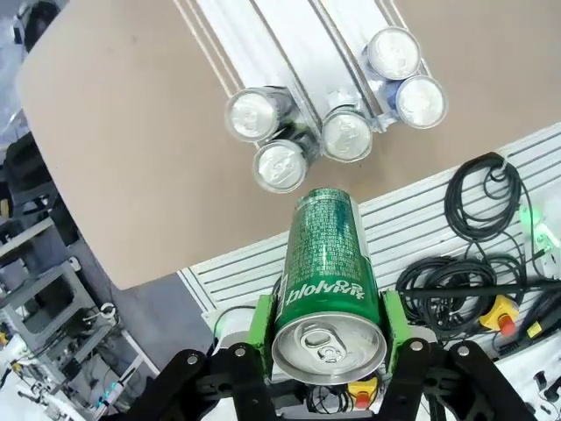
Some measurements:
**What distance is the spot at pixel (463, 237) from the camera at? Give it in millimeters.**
582 mm.

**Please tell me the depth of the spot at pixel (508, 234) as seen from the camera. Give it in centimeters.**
56.1 cm.

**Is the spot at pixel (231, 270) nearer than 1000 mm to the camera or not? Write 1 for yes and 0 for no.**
1

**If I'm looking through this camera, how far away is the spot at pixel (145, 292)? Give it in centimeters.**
191.8 cm.

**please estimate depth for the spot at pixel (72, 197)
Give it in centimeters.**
60.2 cm.

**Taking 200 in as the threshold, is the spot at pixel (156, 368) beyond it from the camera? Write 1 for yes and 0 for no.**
0

